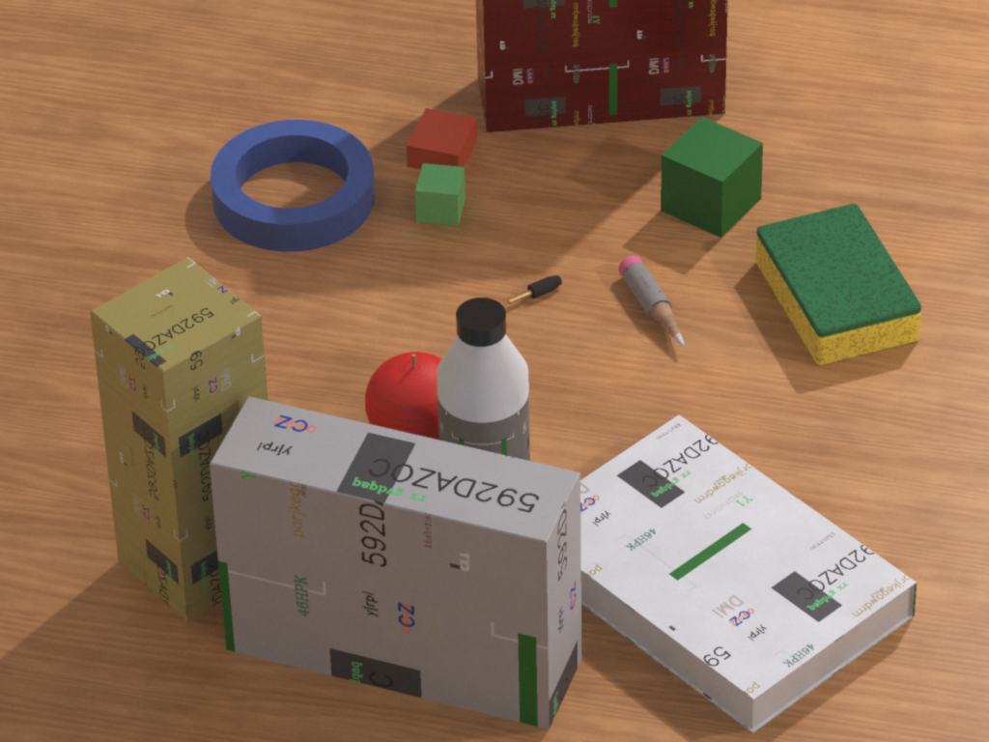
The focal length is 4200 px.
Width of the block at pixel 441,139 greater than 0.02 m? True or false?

true

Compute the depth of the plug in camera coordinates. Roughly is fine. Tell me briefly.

Approximately 2.7 m.

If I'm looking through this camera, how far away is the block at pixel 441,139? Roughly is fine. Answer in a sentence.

It's roughly 2.8 m from the lens.

